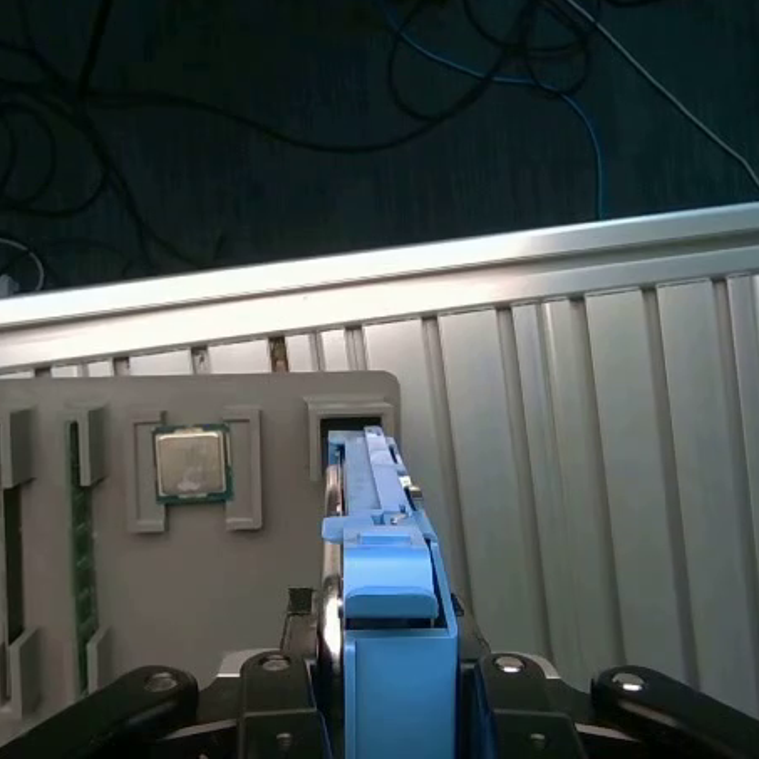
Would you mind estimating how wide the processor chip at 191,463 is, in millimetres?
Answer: 36 millimetres
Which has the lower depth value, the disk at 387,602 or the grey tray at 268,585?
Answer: the disk
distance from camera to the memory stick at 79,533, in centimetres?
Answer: 31.6 centimetres
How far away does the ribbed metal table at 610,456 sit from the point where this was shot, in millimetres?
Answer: 354 millimetres
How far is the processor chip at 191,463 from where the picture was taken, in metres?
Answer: 0.321 metres
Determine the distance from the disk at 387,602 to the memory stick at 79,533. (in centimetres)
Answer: 24.5 centimetres
